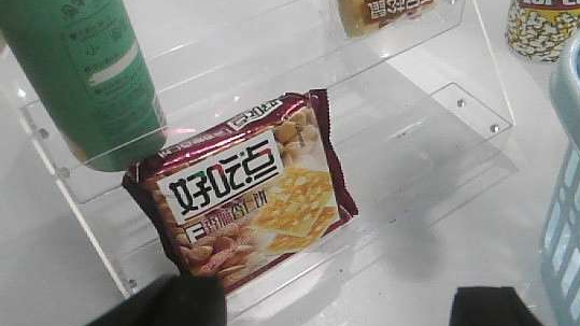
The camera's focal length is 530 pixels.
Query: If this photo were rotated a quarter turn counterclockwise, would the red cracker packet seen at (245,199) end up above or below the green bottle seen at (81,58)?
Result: above
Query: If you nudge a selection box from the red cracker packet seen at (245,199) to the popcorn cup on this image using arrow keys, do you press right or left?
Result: right
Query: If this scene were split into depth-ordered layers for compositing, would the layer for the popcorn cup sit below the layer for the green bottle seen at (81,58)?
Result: yes
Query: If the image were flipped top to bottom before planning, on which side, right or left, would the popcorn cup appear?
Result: right
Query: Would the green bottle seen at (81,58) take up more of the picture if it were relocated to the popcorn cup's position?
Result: no
